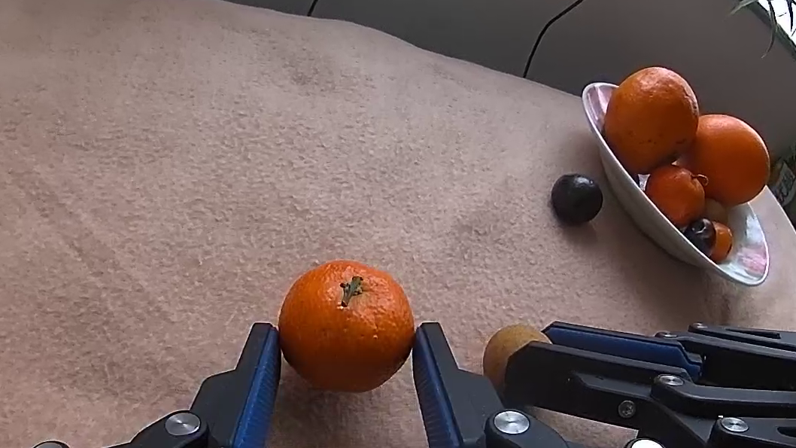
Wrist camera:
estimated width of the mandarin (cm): 4
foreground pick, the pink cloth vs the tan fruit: tan fruit
